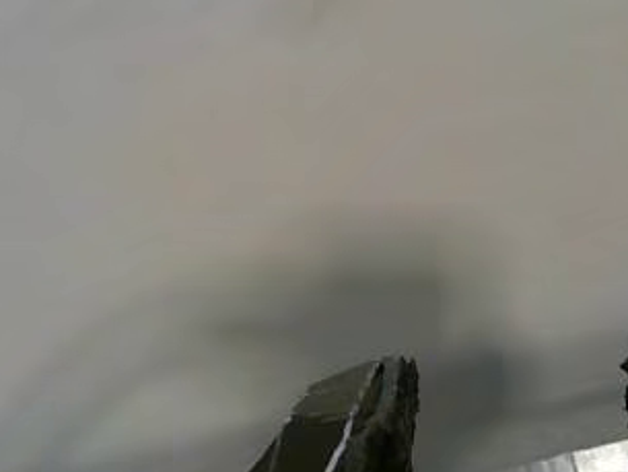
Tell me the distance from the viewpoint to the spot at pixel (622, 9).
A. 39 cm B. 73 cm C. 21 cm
C
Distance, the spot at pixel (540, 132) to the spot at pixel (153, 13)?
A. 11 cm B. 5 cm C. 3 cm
A
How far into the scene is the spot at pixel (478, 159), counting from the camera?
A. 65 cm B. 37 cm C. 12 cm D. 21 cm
D
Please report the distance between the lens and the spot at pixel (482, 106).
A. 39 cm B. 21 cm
B
